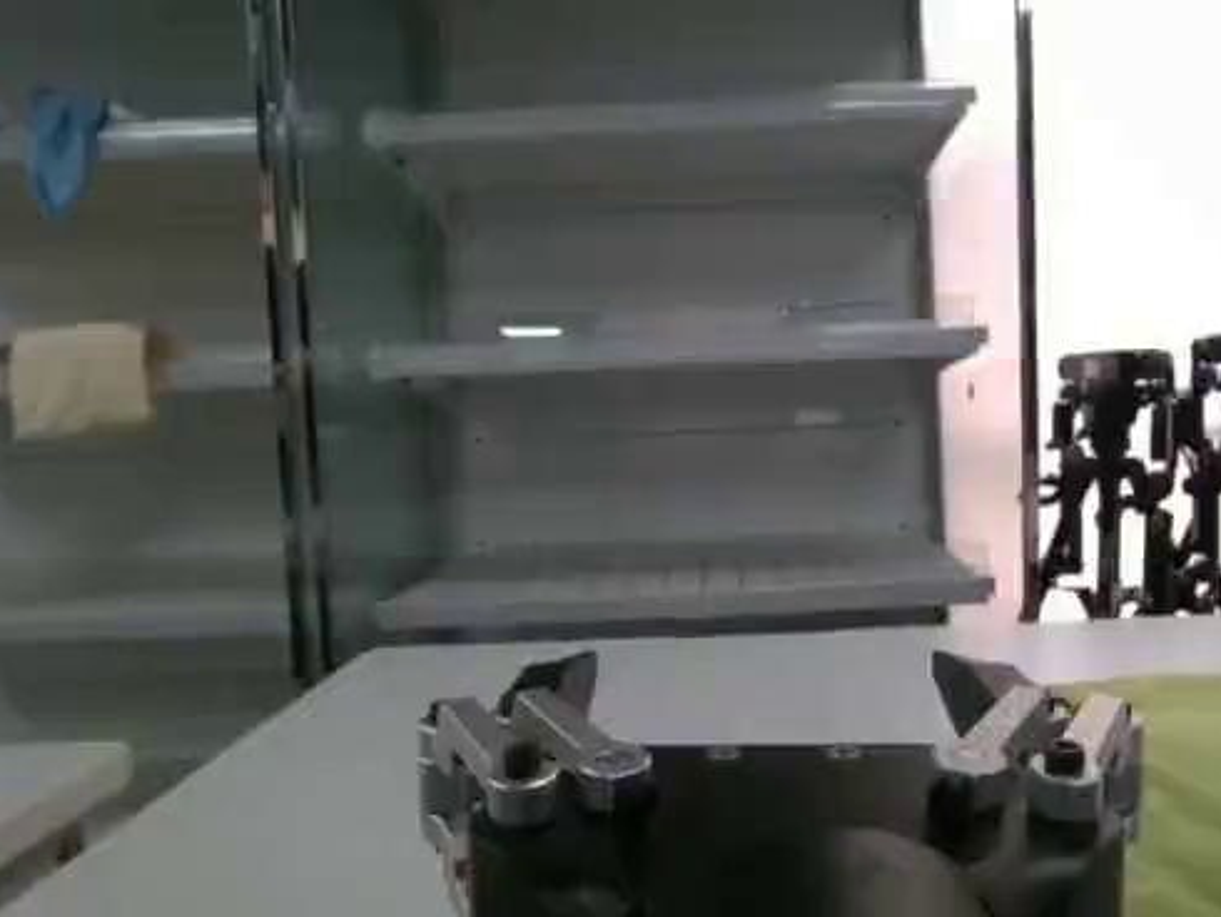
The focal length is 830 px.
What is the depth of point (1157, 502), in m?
1.213
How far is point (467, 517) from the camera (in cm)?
152.2
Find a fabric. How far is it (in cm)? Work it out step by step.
Location: (76, 367)
Edges: (11, 386), (148, 373)
Size in the image = sqrt((148 - 11)^2 + (386 - 373)^2) = 138 px
Real size: about 18.4 cm
Depth = focal length * real size / size in the image = 830 * 18.4 / 138 = 110.7 cm
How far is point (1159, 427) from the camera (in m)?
1.185
